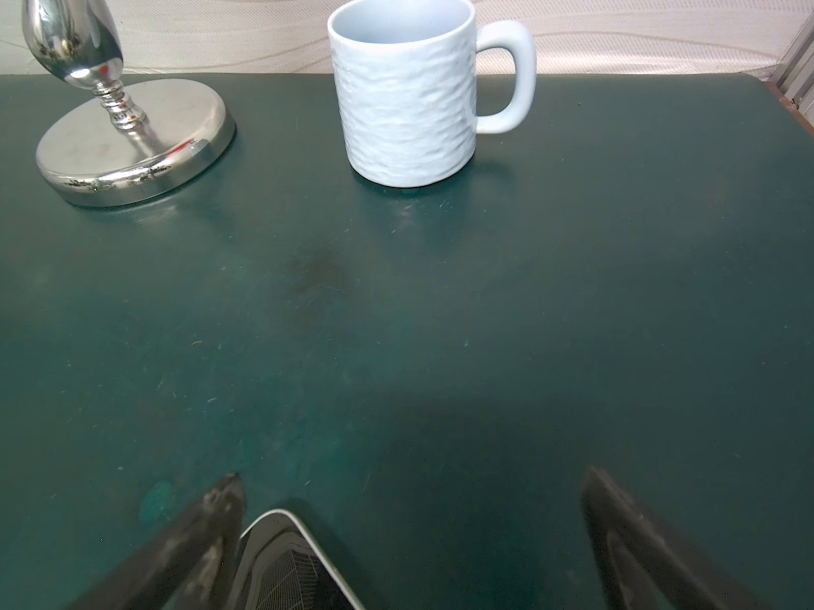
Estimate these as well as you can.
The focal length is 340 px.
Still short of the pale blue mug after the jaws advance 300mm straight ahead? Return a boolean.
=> false
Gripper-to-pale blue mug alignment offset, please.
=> 2mm left, 96mm up
